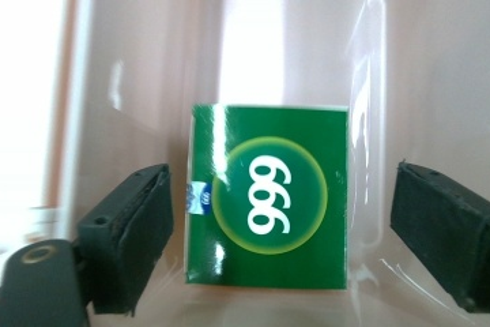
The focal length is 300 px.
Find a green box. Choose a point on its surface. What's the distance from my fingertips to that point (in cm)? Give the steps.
Where the fingertips would meet: at (277, 183), depth ≈ 11.4 cm
Green box: at (267, 233), depth ≈ 14.2 cm
Ahead = object depth - fingertip depth = 14.2 - 11.4 = 2.8 cm
Right of the fingertips ≈ -0.2 cm
Down from the fingertips ≈ 2.6 cm
Distance = √(ahead² + right² + down²) = √(2.8² + (-0.2)² + 2.6²) = 3.8 cm
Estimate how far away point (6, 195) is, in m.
0.221
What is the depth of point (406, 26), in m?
0.230
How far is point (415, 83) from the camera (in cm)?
22.7
